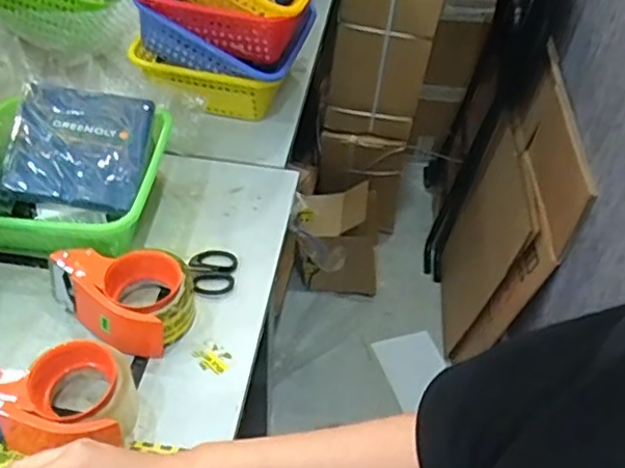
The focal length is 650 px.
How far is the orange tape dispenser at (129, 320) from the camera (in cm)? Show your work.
Edge pixels: (55, 296), (194, 296)
Real span ≈ 14.5 cm
Span in the image = 194 - 55 = 139 px
Depth = focal length * real span / span in the image = 650 * 14.5 / 139 = 67.8 cm
